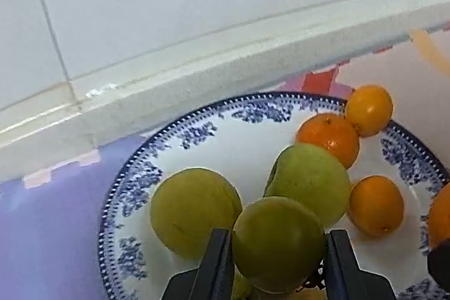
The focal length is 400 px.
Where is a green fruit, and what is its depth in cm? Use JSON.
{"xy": [194, 201], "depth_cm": 19.3}
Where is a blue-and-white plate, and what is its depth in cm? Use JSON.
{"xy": [237, 136], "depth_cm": 28.5}
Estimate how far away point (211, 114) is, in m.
0.294
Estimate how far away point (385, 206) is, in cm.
21.3
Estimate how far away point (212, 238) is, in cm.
11.0
